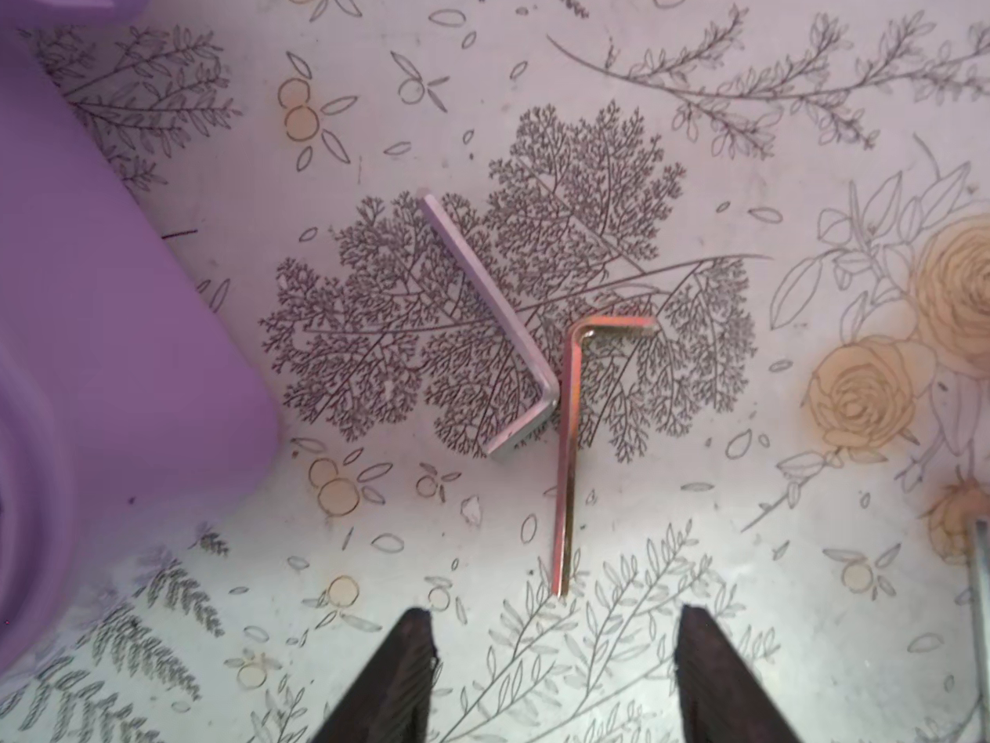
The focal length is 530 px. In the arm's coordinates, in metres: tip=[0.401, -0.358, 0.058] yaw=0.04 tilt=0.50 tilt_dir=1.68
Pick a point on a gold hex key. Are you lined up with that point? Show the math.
Gold hex key: pixel (570, 462)
Where the gripper would land: (560, 546)
Error right in the image ≈ 0.003 m
Error up in the image ≈ 0.022 m
Image right, in the arm's axes = (cos(yaw), sin(yaw)) = (cos(0.04), sin(0.04)) = (0.999, 0.040)
Image up, in the arm's axes = (-sin(yaw), cos(yaw)) = (-0.040, 0.999)
Move = error right * image right + error up * image up = 0.003 * (0.999, 0.040) + 0.022 * (-0.040, 0.999) = (0.002, 0.022) m
New position = tip + move = (0.401, -0.358) + (0.002, 0.022) = (0.403, -0.336) m
Length of the move = sqrt(0.002^2 + 0.022^2) = 0.022 m
Lined up (within 0.02 m)? 0.022 >= 0.02, so no
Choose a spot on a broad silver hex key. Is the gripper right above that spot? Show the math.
Broad silver hex key: pixel (494, 300)
Where the gripper would land: (560, 546)
Error right in the image ≈ -0.017 m
Error up in the image ≈ 0.062 m
Image right, in the arm's axes = (cos(yaw), sin(yaw)) = (cos(0.04), sin(0.04)) = (0.999, 0.040)
Image up, in the arm's axes = (-sin(yaw), cos(yaw)) = (-0.040, 0.999)
Move = error right * image right + error up * image up = -0.017 * (0.999, 0.040) + 0.062 * (-0.040, 0.999) = (-0.019, 0.061) m
New position = tip + move = (0.401, -0.358) + (-0.019, 0.061) = (0.382, -0.297) m
Length of the move = sqrt((-0.019)^2 + 0.061^2) = 0.064 m
Lined up (within 0.02 m)? 0.064 >= 0.02, so no
